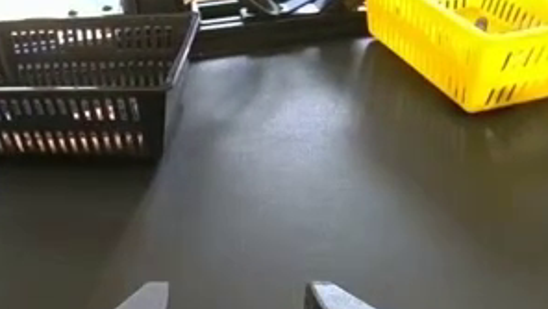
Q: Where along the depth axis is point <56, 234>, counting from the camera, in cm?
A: Somewhere near 29.0 cm.
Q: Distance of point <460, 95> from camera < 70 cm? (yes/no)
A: yes
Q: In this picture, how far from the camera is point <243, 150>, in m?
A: Around 0.356 m.
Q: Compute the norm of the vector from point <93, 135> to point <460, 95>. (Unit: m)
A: Close to 0.218 m.
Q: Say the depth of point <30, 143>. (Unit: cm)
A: It's roughly 33.4 cm from the lens.
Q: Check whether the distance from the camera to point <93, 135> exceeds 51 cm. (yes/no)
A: no
